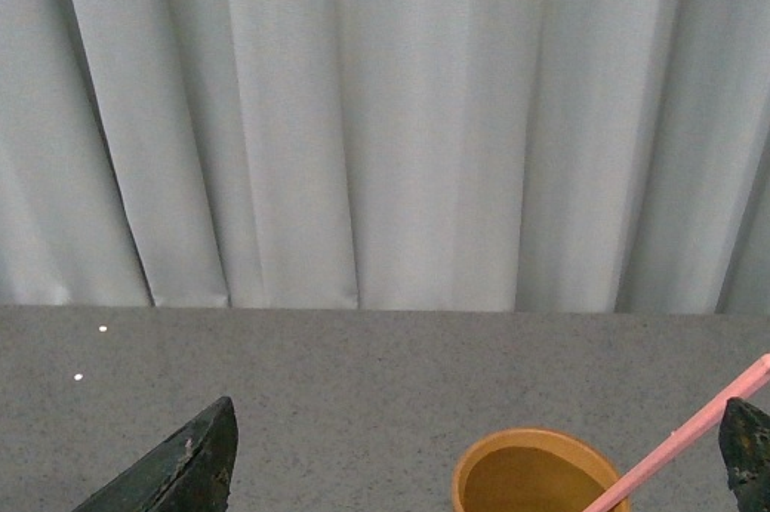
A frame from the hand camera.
### Please state the horizontal and vertical adjustment that aligns the gripper's axis with the cup at 521,481. Answer in millimetres. Number only. Count right and down as positive.
(48, 187)

### gripper pushed 100 mm where it points... still short of the cup at 521,481? (Y/N)
Y

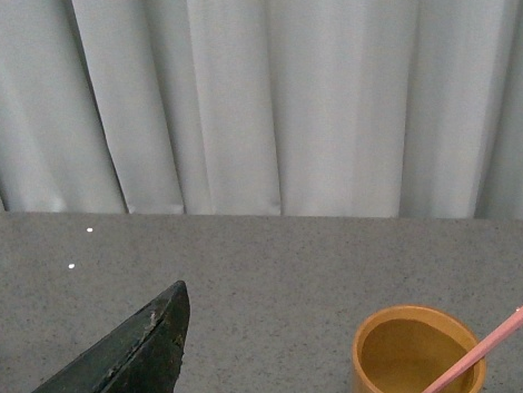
### Please state the horizontal and vertical adjustment that aligns the gripper's axis with the cup at 405,344. Answer in millimetres. Number only. Use signs: + is right and down.
(50, 187)

### gripper pushed 100 mm where it points... still short of the cup at 405,344? (Y/N)
Y

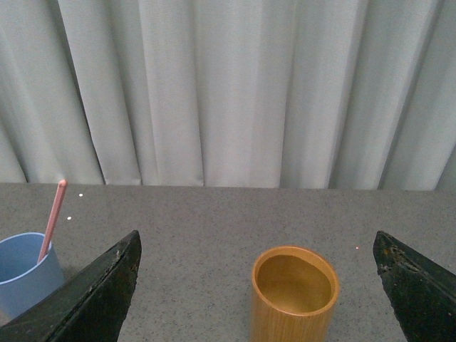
### Please state the horizontal and vertical adjustment that aligns the gripper's axis with the cup at 295,283. Answer in millimetres. Number only. Use signs: + is right and down.
(68, 198)

### gripper pushed 200 mm where it points... still short of the cup at 295,283? (Y/N)
N

